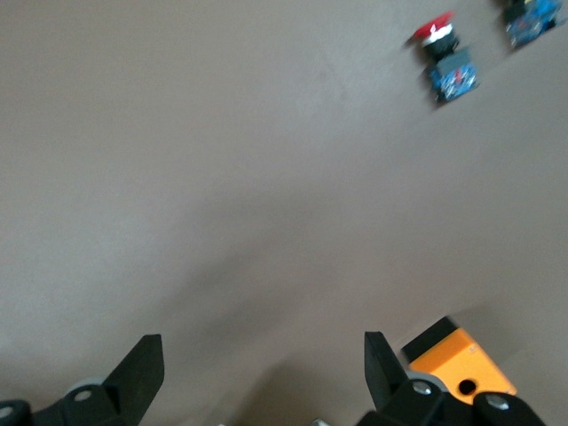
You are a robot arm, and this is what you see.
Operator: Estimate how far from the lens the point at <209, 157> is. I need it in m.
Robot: 0.382
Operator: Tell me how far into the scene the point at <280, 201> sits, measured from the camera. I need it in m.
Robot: 0.391
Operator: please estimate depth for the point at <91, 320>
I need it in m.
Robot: 0.419
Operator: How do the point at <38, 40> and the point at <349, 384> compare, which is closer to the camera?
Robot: point at <38, 40>
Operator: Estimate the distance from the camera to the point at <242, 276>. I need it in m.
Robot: 0.407
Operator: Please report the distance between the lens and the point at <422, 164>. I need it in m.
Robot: 0.381
